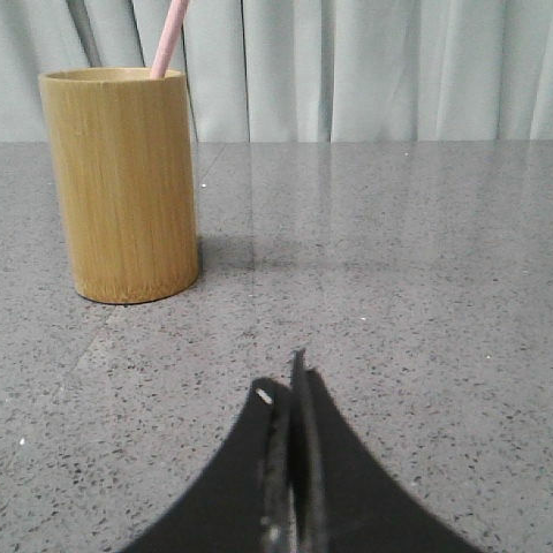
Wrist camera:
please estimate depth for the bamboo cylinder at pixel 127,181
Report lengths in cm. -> roughly 31.5 centimetres
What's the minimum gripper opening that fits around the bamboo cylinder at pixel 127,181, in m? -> roughly 0.076 metres
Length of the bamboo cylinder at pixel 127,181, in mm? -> roughly 150 millimetres
